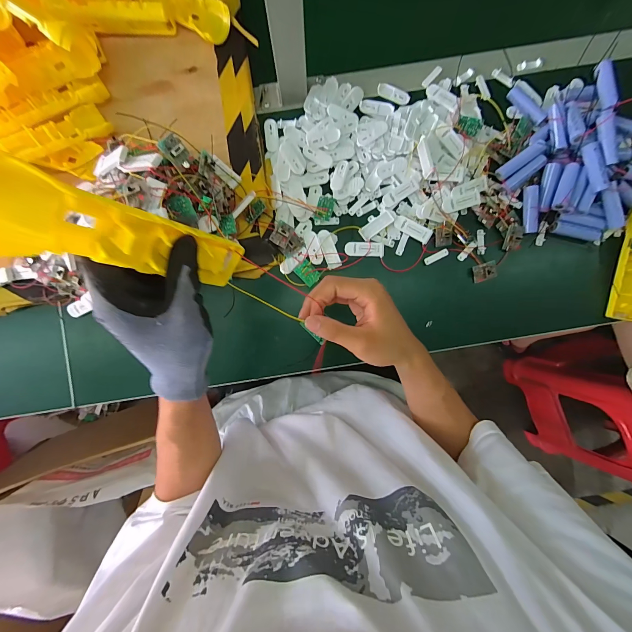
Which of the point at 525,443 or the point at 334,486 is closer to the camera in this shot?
the point at 334,486

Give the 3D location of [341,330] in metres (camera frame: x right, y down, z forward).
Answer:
(0.024, 0.014, 0.275)

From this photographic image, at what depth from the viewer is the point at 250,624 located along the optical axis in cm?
18.9

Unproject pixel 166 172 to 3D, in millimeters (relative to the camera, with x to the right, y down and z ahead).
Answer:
(-176, -169, 342)

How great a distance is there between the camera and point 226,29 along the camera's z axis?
41.2 cm

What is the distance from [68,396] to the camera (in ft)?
1.431

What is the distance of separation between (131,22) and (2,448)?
143.4 cm

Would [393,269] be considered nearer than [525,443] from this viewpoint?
Yes

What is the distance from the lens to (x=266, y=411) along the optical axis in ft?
1.730

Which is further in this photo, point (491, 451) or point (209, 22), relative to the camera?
point (209, 22)

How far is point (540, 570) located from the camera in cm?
20.2

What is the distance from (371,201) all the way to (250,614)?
0.458m

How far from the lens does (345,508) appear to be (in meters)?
0.280

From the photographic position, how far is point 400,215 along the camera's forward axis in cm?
42.6

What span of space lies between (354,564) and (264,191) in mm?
437

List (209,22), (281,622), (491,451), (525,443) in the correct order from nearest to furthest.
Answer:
(281,622) < (491,451) < (209,22) < (525,443)

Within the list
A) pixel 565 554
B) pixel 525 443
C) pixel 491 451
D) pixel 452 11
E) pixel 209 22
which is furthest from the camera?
pixel 525 443

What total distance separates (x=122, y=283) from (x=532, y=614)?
340mm

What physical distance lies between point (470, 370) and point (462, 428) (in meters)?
0.912

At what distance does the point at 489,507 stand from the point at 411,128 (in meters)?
0.463

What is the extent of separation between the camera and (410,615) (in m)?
0.185

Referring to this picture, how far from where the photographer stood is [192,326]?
22.5 cm

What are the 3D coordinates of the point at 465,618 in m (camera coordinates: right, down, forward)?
(0.094, 0.190, 0.182)
